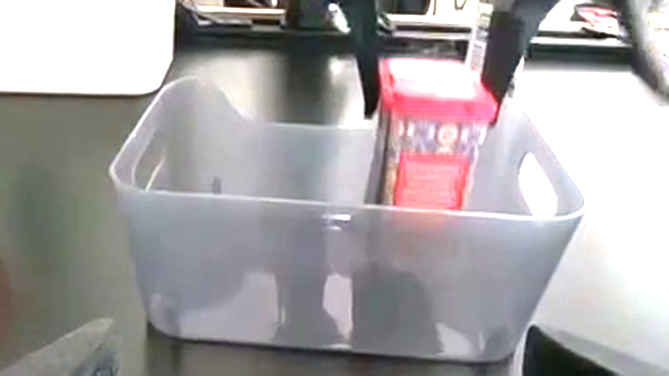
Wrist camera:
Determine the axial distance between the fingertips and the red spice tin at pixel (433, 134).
19 centimetres.
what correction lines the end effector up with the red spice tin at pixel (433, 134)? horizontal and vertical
6 centimetres right, then 0 centimetres up.
